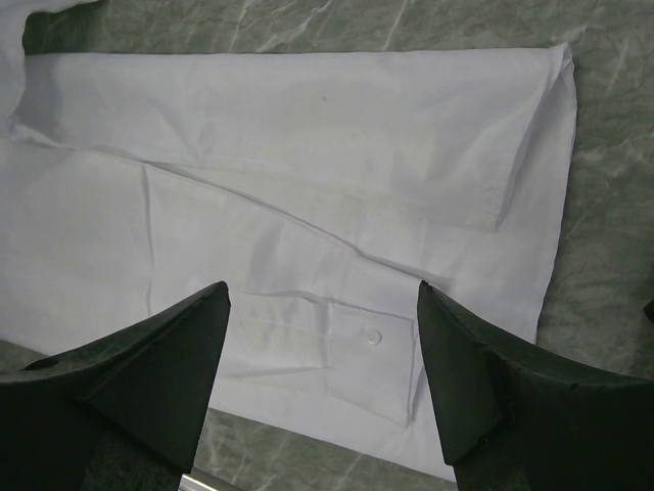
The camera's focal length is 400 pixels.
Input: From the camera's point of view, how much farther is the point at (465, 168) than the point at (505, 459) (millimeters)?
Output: Roughly 167 mm.
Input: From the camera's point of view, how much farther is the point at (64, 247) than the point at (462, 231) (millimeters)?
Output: Roughly 128 mm.
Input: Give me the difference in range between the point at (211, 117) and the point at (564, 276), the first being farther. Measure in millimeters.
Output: Roughly 57 mm.
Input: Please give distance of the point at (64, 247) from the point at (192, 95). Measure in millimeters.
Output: Roughly 204 mm.
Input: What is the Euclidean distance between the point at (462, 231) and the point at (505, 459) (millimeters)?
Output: Roughly 184 mm.
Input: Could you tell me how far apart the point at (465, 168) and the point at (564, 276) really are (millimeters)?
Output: Roughly 84 mm.
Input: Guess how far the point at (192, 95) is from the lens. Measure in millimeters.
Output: Roughly 286 mm.
